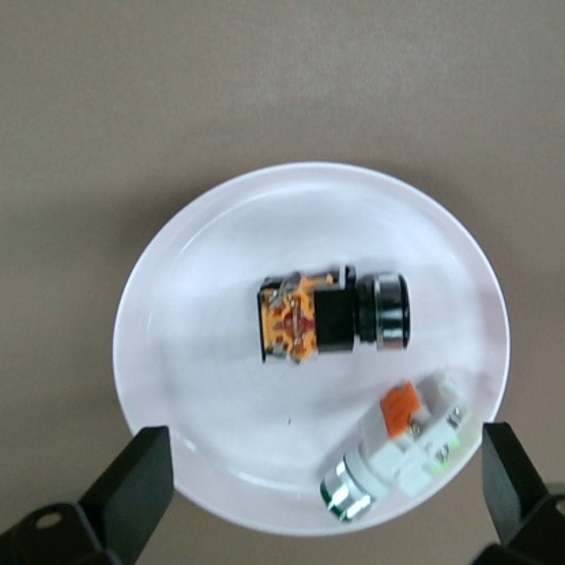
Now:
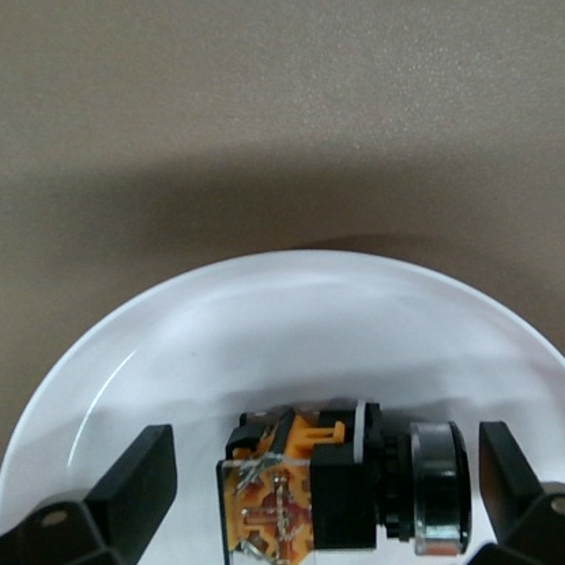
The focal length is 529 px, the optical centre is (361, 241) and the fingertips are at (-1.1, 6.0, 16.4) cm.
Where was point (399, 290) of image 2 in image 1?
[366, 192]
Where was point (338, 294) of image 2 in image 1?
[327, 195]
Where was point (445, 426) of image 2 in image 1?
[395, 276]
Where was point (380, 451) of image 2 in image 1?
[355, 290]
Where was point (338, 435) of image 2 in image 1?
[329, 281]
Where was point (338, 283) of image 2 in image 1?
[325, 190]
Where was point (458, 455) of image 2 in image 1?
[402, 291]
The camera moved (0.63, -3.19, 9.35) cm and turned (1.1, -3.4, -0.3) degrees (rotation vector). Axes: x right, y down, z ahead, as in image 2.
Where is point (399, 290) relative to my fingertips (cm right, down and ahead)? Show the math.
In image 1: (366, 192)
Lens distortion: small
Corrected for the turn = (366, 192) rotated by (-1.1, 3.4, 0.3) degrees = (398, 202)
Disparity in y = 202 − 290 = -88 px
Pixels from centre = 202 − 241 = -39 px
Depth = (focal length × move down − pixels from centre × move ahead) ÷ disparity = (529 × (-3.19) − (-39) × 9.35) ÷ (-88) = (-1687.51 − (-364.65)) ÷ (-88) = -1322.86 ÷ (-88) = 15.0 cm
Right of the camera = (x − centre x) × depth ÷ focal length = (399 − 361) × 15.0 ÷ 529 = 1.1 cm
Down from the camera = (y − centre y) × depth ÷ focal length = (290 − 241) × 15.0 ÷ 529 = 1.4 cm
Offset = (right, down, depth) − fingertips = (1.1, 1.4, 15.0) − (-1.1, 6.0, 16.4) = (2.2, -4.6, -1.4) cm
Is that point where the fingertips would close? no
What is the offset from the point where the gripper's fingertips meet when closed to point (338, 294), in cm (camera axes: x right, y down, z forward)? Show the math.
In image 1: (327, 195)
Lens distortion: small
Corrected for the turn = (327, 195) rotated by (-1.1, 3.4, 0.3) degrees = (359, 205)
Disparity in y = 205 − 294 = -89 px
Pixels from centre = 205 − 241 = -36 px
Depth = (focal length × move down − pixels from centre × move ahead) ÷ disparity = (529 × (-3.19) − (-36) × 9.35) ÷ (-89) = (-1687.51 − (-336.6)) ÷ (-89) = -1350.91 ÷ (-89) = 15.2 cm
Right of the camera = (x − centre x) × depth ÷ focal length = (338 − 361) × 15.2 ÷ 529 = -0.7 cm
Down from the camera = (y − centre y) × depth ÷ focal length = (294 − 241) × 15.2 ÷ 529 = 1.5 cm
Offset = (right, down, depth) − fingertips = (-0.7, 1.5, 15.2) − (-1.1, 6.0, 16.4) = (0.4, -4.5, -1.2) cm
Is that point where the fingertips would close? no
